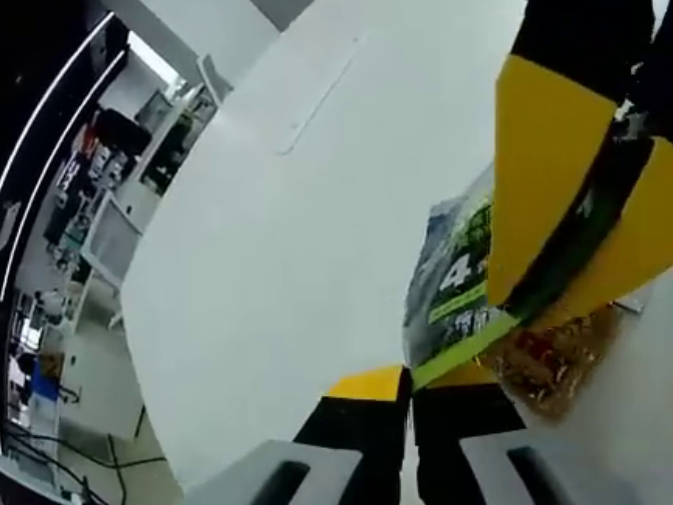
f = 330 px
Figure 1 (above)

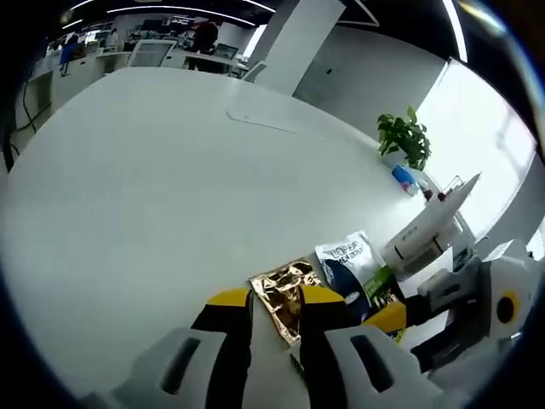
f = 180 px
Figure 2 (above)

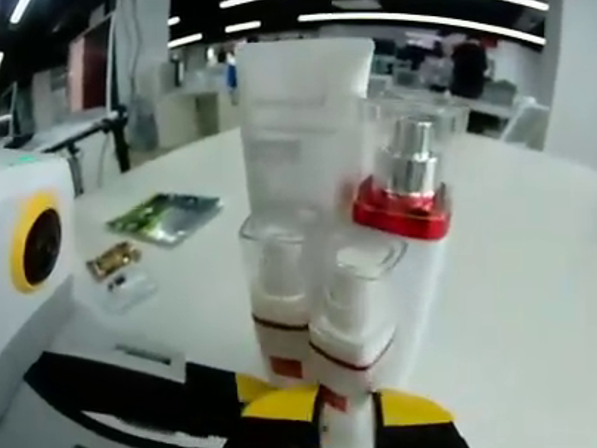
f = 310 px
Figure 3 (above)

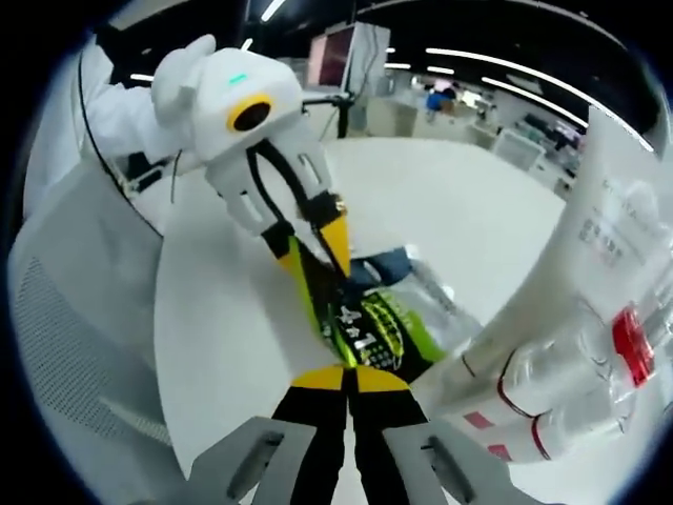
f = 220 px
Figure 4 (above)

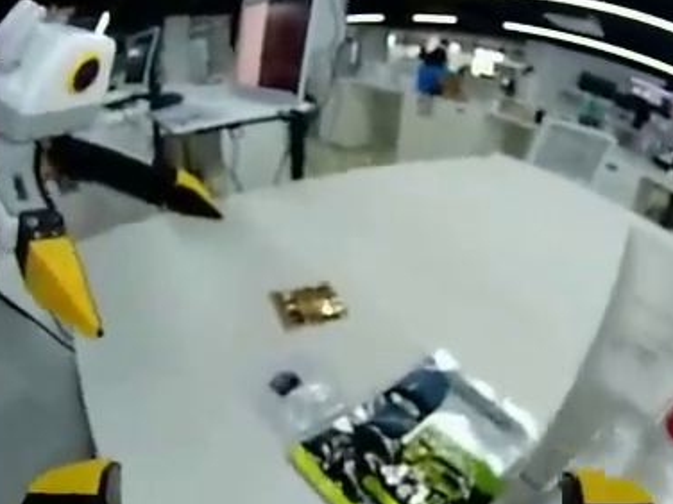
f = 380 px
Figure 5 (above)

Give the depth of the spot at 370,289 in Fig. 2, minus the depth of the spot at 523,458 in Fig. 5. -0.045 m
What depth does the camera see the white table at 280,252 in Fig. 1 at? about 0.325 m
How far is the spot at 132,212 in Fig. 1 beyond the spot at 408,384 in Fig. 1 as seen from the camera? about 1.775 m
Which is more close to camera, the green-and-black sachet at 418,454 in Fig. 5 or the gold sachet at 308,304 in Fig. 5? the green-and-black sachet
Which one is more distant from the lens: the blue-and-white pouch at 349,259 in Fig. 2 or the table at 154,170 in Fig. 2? the blue-and-white pouch
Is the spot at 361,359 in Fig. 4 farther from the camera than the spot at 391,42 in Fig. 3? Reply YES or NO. NO
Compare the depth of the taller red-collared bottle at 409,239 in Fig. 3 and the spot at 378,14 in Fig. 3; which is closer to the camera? the taller red-collared bottle at 409,239 in Fig. 3
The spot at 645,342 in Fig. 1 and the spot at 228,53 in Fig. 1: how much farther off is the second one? about 2.294 m
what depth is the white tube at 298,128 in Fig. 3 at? about 0.120 m
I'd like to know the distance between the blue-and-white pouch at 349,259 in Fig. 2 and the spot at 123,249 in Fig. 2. about 0.221 m
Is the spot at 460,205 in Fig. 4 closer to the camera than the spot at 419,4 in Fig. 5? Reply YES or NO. YES
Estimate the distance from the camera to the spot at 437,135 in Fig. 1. about 0.250 m
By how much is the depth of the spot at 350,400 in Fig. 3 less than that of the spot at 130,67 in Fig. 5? 1.116 m
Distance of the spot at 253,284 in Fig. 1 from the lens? about 0.334 m
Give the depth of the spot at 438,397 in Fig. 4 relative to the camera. about 0.129 m
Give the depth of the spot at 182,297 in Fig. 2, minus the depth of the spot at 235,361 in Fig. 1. -0.205 m
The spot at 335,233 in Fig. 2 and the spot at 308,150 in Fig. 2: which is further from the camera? the spot at 308,150 in Fig. 2
